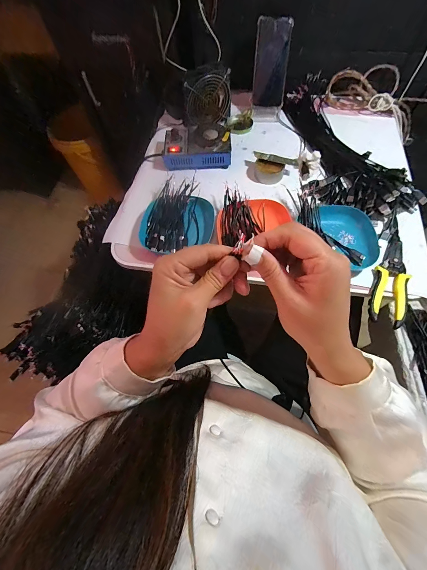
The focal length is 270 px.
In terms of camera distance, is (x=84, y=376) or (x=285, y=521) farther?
(x=84, y=376)

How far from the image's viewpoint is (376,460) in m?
0.270

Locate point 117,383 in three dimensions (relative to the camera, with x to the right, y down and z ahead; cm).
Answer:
(-9.8, 10.0, 27.0)

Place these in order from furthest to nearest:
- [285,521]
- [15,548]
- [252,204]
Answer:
[252,204] > [285,521] > [15,548]

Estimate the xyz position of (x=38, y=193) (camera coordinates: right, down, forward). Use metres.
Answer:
(-0.817, -0.423, 1.240)

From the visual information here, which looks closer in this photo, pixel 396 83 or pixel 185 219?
pixel 185 219

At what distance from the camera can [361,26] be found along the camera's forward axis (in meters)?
0.595

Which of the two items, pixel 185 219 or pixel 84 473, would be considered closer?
pixel 84 473

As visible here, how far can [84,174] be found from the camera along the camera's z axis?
44.28 inches

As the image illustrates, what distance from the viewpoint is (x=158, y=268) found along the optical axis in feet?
0.804

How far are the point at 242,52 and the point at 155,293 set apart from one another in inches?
28.61

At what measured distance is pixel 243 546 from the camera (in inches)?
7.57

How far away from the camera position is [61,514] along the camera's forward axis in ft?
0.617

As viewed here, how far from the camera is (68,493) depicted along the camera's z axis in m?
0.200

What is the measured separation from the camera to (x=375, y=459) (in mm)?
270

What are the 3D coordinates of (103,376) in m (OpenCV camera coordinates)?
(-0.113, 0.094, 0.275)

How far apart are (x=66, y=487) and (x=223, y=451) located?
5.18 inches

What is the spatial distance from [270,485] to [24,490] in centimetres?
19.5

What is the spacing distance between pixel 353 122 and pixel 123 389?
30.26 inches

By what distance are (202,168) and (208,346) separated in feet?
1.469

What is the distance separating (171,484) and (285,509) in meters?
0.097

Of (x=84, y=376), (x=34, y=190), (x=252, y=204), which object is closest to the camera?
(x=84, y=376)

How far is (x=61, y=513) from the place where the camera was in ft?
0.620
